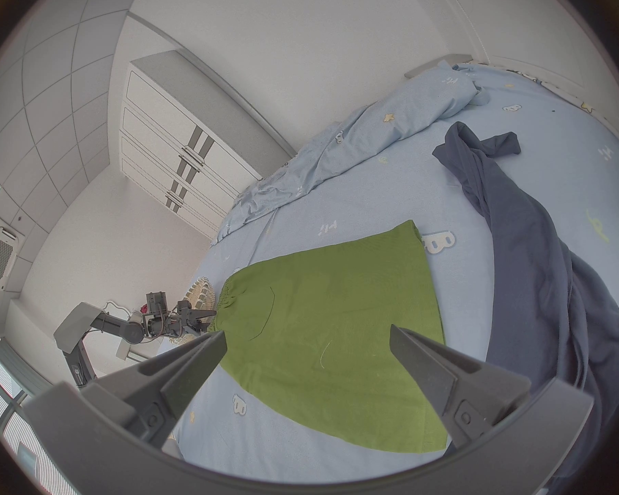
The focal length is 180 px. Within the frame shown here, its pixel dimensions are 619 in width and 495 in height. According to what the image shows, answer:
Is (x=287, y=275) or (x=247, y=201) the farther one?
(x=247, y=201)

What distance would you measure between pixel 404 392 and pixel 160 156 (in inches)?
84.58

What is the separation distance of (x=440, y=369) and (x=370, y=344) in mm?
163

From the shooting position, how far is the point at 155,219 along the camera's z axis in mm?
1926

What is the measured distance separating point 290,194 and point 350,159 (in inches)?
10.26

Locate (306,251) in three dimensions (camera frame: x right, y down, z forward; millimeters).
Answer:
(-7, 8, 378)

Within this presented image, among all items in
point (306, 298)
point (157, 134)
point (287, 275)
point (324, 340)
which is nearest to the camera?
point (324, 340)

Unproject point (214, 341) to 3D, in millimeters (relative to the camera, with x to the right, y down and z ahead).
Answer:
(-49, 49, 77)

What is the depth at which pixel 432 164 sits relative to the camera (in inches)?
11.32

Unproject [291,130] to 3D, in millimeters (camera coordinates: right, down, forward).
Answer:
(-157, -1050, 1407)

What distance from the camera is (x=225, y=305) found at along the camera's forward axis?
0.450 metres

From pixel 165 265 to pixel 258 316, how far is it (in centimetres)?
251.2

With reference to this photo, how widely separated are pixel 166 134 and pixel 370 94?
5.429ft

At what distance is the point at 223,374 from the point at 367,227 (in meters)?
0.452

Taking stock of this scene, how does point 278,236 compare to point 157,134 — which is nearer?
point 278,236

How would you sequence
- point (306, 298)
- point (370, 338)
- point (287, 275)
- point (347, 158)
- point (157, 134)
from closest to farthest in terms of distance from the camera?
point (370, 338), point (306, 298), point (287, 275), point (347, 158), point (157, 134)

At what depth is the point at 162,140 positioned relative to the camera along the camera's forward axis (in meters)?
1.099

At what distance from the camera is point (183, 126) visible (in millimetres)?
989

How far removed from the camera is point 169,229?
2062mm

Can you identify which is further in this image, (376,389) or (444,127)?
(444,127)

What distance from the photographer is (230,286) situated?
49.1cm

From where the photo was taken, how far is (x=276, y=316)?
319 millimetres

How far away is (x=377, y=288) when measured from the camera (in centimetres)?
23.3
